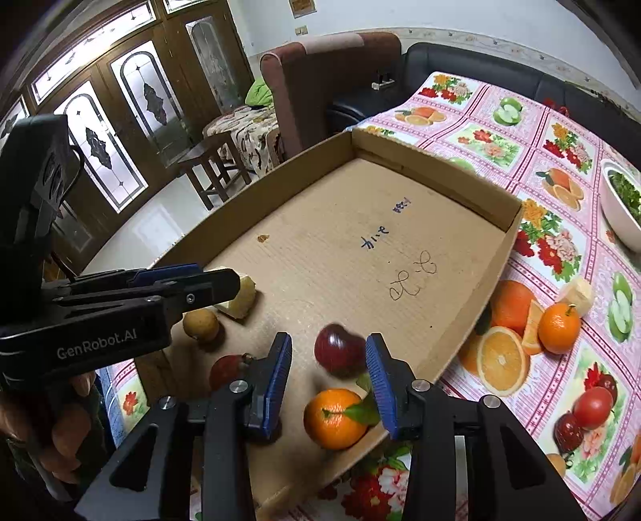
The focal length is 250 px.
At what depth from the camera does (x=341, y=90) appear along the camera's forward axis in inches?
43.52

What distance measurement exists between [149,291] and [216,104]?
323.4cm

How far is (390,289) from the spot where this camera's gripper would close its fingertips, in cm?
6.6

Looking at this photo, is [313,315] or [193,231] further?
[193,231]

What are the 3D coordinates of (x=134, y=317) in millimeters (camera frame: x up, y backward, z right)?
(-14, -62, -63)

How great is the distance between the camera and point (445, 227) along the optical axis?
19.4 centimetres

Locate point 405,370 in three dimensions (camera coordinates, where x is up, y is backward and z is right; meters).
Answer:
(-0.037, -0.088, 0.031)

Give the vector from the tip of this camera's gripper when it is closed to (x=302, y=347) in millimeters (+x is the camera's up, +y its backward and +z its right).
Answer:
(-11, -29, -17)

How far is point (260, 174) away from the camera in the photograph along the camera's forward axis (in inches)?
68.56

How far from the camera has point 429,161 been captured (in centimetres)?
20.6

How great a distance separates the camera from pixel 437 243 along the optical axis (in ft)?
0.611

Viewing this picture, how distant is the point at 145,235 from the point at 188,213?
53.8 cm

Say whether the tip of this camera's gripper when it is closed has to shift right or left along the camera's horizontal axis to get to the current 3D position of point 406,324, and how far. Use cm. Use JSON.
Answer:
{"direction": "right", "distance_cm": 5.2}

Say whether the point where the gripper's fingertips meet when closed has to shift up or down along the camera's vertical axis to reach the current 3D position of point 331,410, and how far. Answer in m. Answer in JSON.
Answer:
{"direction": "down", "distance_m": 0.028}

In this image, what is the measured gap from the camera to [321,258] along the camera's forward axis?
0.645 feet

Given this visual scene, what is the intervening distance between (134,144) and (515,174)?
3104mm

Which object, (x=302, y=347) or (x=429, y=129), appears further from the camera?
(x=429, y=129)

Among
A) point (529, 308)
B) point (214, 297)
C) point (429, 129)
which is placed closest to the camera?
point (214, 297)

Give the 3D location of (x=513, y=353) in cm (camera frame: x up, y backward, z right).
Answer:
(-5.4, -13.0, 12.9)

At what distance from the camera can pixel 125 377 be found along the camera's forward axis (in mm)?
162

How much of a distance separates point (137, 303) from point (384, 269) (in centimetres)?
15.8

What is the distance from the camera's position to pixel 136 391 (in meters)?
0.153

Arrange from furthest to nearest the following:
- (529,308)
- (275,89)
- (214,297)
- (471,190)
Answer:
(275,89), (471,190), (529,308), (214,297)

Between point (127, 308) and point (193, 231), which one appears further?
point (193, 231)

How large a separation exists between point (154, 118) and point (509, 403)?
317.9 centimetres

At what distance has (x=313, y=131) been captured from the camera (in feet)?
3.948

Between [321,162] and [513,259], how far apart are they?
21.6 centimetres
